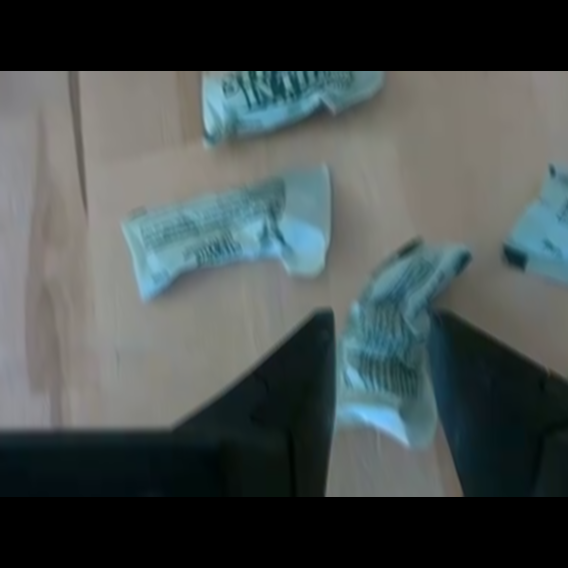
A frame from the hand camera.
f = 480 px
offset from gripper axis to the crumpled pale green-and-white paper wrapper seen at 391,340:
0.002 metres to the right, then 0.004 metres down
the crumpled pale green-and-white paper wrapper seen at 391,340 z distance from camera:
0.113 metres
